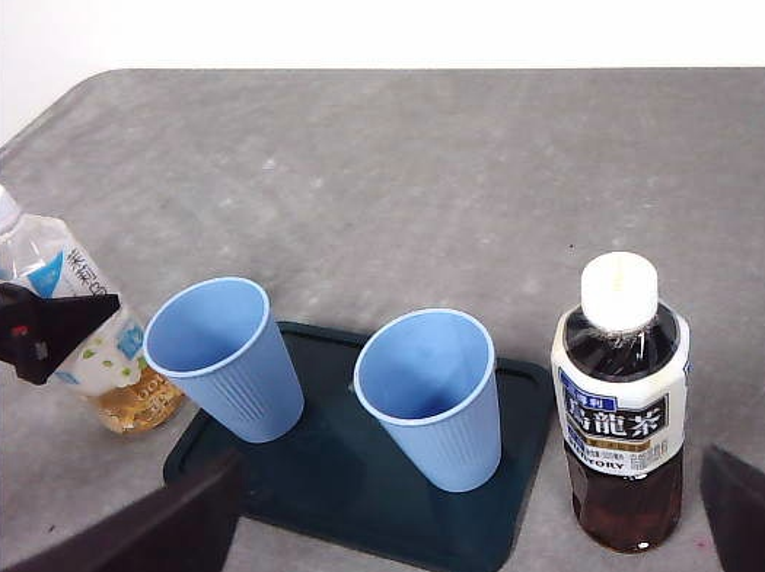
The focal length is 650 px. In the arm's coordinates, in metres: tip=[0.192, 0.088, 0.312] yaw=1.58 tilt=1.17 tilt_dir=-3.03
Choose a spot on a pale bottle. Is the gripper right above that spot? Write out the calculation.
Pale bottle: at (96, 360)
Where the gripper would land: below the image
Error right in the image ≈ -0.301 m
Error up in the image ≈ 0.227 m
Image right, in the arm's axes = (cos(yaw), sin(yaw)) = (cos(1.58), sin(1.58)) = (-0.009, 1.000)
Image up, in the arm's axes = (-sin(yaw), cos(yaw)) = (-1.000, -0.009)
Move = error right * image right + error up * image up = -0.301 * (-0.009, 1.000) + 0.227 * (-1.000, -0.009) = (-0.224, -0.303) m
Target = tip + move = (0.192, 0.088) + (-0.224, -0.303) = (-0.032, -0.215) m
Length of the move = sqrt((-0.224)^2 + (-0.303)^2) = 0.377 m
Lined up (within 0.02 m)? 0.377 >= 0.02, so no
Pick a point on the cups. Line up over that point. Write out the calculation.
Cups: at (229, 360)
Where the gripper would land: below the image
Error right in the image ≈ -0.191 m
Error up in the image ≈ 0.198 m
Image right, in the arm's axes = (cos(yaw), sin(yaw)) = (cos(1.58), sin(1.58)) = (-0.009, 1.000)
Image up, in the arm's axes = (-sin(yaw), cos(yaw)) = (-1.000, -0.009)
Move = error right * image right + error up * image up = -0.191 * (-0.009, 1.000) + 0.198 * (-1.000, -0.009) = (-0.196, -0.193) m
Target = tip + move = (0.192, 0.088) + (-0.196, -0.193) = (-0.004, -0.105) m
Length of the move = sqrt((-0.196)^2 + (-0.193)^2) = 0.275 m
Lined up before moving (within 0.02 m)? 0.275 >= 0.02, so no
